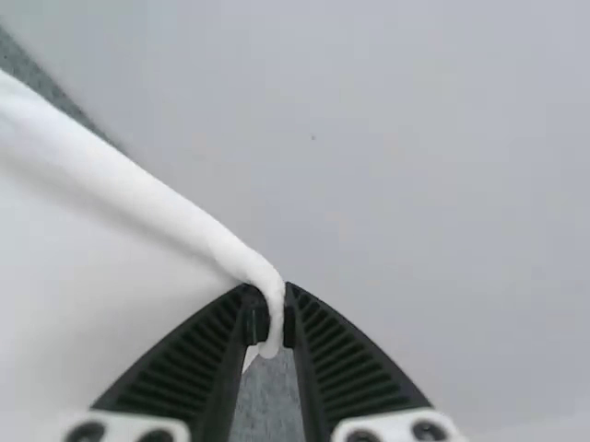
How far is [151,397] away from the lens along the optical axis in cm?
8.1

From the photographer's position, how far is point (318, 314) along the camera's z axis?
0.112 metres

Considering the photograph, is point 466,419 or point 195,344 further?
point 466,419

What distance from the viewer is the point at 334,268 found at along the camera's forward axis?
0.392m

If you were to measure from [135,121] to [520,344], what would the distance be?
1.372 feet

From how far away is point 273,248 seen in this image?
0.385 m

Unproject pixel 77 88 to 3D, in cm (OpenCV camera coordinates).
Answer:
(-16.6, -9.8, 30.7)

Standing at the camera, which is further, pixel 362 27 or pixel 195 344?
pixel 362 27

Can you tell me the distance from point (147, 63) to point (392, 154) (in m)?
0.188

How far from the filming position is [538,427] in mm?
512

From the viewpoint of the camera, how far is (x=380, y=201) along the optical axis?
339mm

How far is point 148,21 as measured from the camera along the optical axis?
0.281 meters

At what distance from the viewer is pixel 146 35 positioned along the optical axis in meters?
0.286

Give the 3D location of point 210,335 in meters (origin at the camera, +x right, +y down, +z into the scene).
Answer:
(-0.023, 0.028, 0.103)

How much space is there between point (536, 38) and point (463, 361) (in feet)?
1.094

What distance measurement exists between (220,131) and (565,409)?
0.493 meters

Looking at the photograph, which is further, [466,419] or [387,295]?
[466,419]

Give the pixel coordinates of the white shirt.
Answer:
(112, 267)
